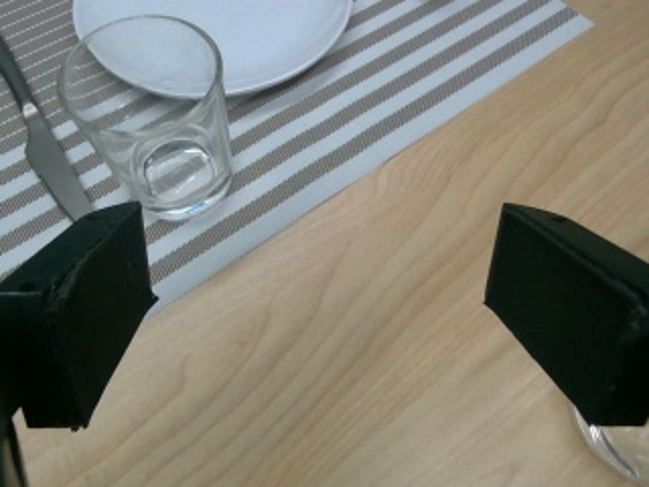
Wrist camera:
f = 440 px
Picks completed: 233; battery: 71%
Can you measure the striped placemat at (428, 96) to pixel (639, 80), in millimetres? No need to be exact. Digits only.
164

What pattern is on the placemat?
Grey-brown and white stripes

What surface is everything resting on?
A light wood-grain tabletop

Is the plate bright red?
No, the plate is white.

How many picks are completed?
233 picks have been completed.

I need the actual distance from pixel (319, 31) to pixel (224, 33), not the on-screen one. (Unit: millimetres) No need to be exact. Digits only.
70

